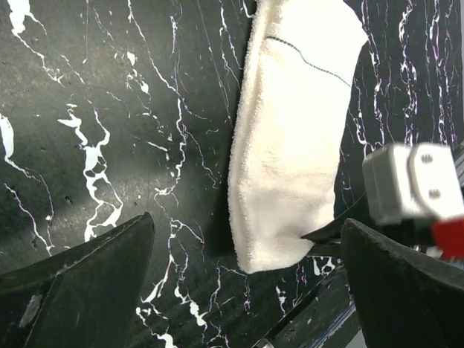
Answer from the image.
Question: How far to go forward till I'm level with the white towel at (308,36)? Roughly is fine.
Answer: ~24 cm.

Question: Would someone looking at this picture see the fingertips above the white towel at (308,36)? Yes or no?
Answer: No.

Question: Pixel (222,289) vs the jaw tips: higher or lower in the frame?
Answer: Lower.

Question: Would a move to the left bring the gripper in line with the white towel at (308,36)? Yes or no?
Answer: No.

